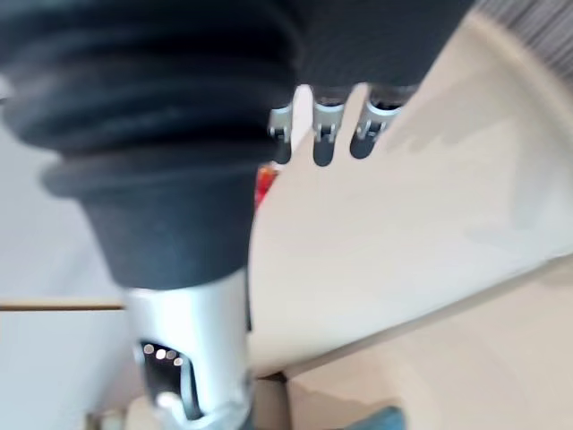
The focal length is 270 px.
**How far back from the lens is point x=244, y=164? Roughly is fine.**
0.06 meters

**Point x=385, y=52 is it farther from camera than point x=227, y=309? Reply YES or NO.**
NO

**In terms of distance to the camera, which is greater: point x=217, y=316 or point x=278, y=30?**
point x=217, y=316

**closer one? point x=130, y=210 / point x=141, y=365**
point x=130, y=210

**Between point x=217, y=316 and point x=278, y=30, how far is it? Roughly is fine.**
0.08 meters

